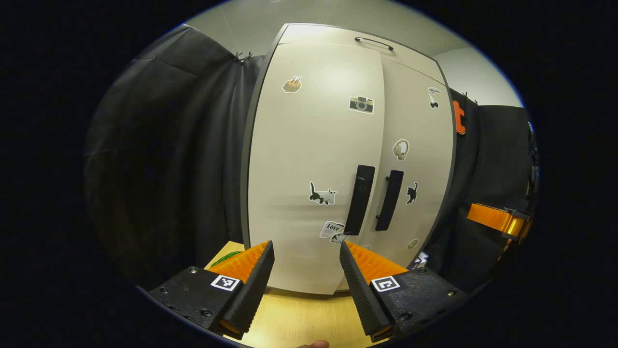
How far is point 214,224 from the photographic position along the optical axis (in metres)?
0.60

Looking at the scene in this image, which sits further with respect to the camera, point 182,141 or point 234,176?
point 234,176

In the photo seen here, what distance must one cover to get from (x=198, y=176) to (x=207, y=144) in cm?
16.2

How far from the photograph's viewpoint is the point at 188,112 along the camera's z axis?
440mm

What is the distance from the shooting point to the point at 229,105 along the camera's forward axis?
61.8 cm

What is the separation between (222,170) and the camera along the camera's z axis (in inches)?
25.32

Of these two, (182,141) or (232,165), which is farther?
(232,165)

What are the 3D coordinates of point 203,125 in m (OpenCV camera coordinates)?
(-0.461, -0.249, 0.530)

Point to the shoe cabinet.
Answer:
(318, 159)

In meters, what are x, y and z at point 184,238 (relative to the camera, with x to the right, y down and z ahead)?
(-0.538, 0.308, 0.453)

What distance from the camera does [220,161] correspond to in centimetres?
62.4

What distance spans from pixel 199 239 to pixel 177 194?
267mm

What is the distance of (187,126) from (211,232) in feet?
1.80

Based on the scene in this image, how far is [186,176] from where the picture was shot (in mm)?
488

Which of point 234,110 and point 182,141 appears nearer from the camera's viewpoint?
point 182,141

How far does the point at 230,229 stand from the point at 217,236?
8.0 cm

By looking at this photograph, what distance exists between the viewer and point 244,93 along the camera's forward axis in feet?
2.04

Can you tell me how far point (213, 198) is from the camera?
602 mm
